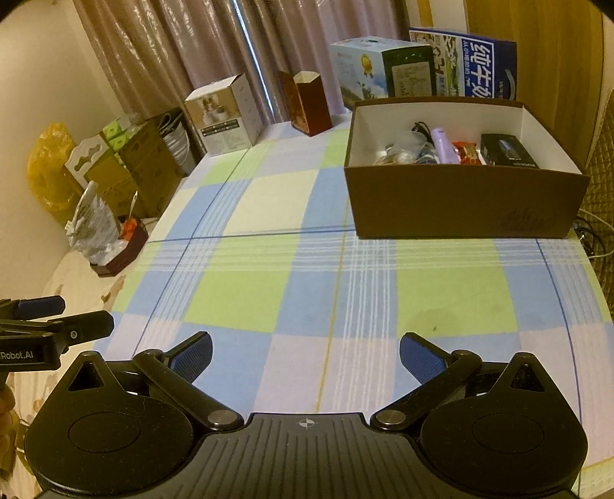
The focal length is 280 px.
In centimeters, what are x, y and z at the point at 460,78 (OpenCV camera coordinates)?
(35.0, -42.5, 47.9)

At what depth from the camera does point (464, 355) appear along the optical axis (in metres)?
0.08

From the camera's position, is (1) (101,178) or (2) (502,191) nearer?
(2) (502,191)

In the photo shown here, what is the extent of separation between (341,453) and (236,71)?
1.71 meters

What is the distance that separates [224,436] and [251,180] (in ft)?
1.94

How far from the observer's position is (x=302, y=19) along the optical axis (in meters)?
1.05

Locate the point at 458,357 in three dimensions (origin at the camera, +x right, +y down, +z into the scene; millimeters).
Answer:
(51, 31, 84)

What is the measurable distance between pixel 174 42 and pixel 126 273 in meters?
1.30

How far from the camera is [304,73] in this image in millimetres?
608

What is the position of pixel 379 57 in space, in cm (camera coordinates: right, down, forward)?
(14.1, -39.8, 43.0)

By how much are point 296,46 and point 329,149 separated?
3.406 ft

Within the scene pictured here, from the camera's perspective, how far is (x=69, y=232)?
2.940ft

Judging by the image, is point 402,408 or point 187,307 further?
point 187,307

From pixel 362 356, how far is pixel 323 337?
5.2cm

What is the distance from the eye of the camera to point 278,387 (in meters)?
0.30

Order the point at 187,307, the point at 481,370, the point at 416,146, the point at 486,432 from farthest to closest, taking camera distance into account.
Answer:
the point at 416,146, the point at 187,307, the point at 481,370, the point at 486,432

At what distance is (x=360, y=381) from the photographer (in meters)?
0.28

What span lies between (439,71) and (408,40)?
2.845ft

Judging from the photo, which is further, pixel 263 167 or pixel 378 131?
pixel 263 167

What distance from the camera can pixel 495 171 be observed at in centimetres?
26.7

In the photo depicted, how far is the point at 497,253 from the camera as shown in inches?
12.99

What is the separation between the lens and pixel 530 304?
0.27m

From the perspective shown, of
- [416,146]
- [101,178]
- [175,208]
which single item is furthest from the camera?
[101,178]
